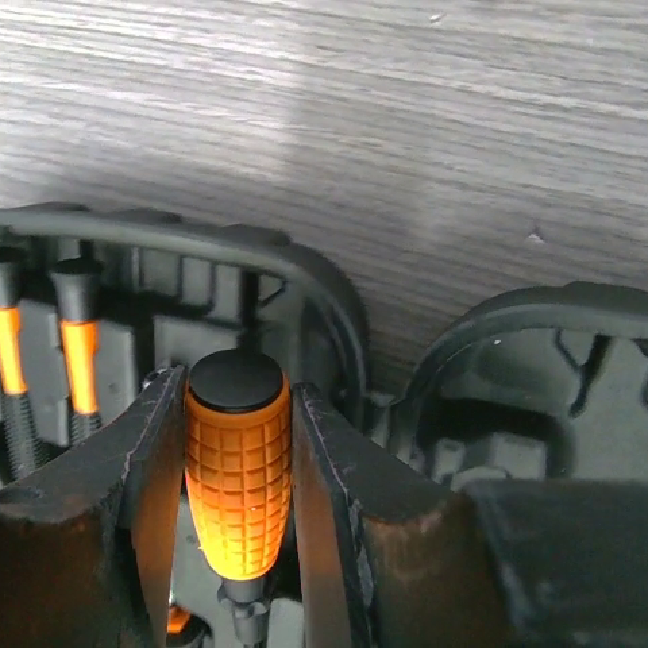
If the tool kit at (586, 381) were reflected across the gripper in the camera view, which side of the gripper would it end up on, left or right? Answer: left
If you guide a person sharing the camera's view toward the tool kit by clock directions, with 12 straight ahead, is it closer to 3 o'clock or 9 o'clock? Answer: 3 o'clock
